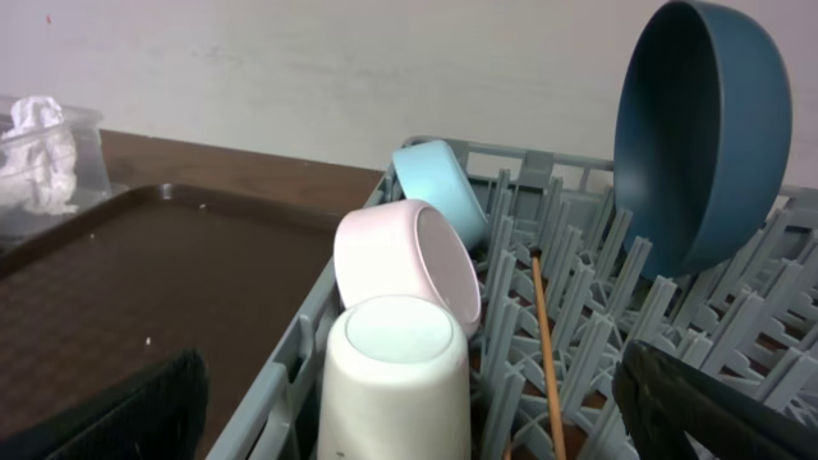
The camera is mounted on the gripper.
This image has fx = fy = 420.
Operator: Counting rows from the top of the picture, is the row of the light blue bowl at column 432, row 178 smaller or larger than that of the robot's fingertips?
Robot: smaller
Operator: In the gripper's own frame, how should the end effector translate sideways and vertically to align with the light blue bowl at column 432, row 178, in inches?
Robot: right: 0.8 inches, then down: 1.3 inches
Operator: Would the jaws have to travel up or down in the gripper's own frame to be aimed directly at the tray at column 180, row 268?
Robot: down
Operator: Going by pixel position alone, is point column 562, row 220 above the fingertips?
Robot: yes
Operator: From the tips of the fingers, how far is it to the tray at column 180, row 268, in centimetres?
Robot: about 36.4 centimetres
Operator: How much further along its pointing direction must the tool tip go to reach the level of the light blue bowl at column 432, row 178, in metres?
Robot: about 0.253 metres
